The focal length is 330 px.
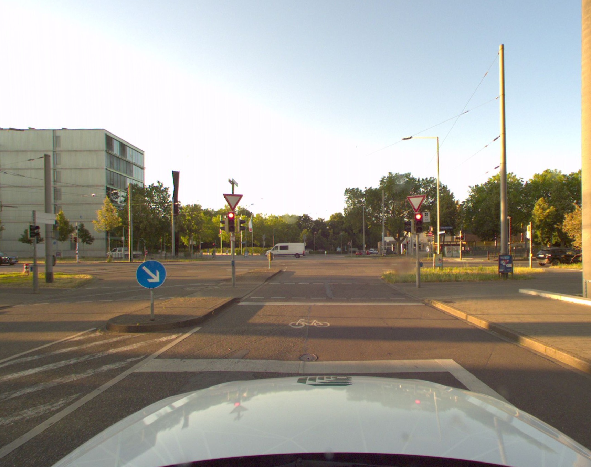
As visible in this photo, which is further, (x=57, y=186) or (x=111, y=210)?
(x=57, y=186)

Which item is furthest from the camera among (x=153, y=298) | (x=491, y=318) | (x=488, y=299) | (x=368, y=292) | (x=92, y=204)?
(x=92, y=204)

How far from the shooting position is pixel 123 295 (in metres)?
13.0

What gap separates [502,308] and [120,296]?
1274 centimetres

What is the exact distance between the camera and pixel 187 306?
8.85 meters

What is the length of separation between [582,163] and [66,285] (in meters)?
21.3

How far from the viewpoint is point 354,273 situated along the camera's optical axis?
2163 cm

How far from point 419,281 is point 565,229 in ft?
22.9

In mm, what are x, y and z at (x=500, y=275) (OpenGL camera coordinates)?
(10410, -2089, -16090)

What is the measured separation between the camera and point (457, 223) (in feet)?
183

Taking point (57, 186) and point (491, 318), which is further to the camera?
point (57, 186)

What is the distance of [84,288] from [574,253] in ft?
65.4

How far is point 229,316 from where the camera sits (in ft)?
26.7

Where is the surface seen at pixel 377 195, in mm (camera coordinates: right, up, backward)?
(16506, 7430, -65982)

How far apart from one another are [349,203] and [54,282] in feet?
190

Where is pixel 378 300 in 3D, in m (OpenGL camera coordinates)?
(2.67, -2.13, -10.37)

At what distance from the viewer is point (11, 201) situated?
242ft

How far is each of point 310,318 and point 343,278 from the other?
10649 mm

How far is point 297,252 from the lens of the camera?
185 ft

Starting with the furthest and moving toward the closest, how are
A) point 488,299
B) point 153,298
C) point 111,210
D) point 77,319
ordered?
point 111,210, point 153,298, point 488,299, point 77,319

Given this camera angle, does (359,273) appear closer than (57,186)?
Yes

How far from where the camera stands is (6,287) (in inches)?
663

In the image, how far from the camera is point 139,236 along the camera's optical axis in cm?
6827
